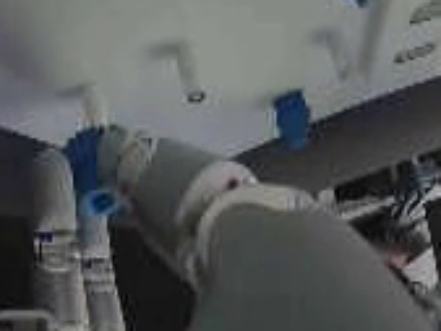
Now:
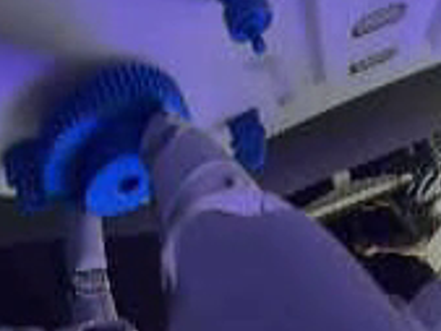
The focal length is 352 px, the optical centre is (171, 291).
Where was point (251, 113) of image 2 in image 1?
[297, 94]
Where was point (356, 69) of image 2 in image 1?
[401, 59]
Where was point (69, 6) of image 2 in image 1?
out of view
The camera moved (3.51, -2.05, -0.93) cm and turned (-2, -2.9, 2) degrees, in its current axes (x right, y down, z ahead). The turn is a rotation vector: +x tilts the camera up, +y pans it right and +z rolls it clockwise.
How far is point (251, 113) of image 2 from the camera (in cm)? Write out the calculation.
Same point in image 1: (297, 94)
Lens distortion: too large to triangulate
Depth ≈ 18.6 cm
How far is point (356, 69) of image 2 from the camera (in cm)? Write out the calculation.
Same point in image 1: (401, 59)
Lens distortion: too large to triangulate
Depth ≈ 15.5 cm
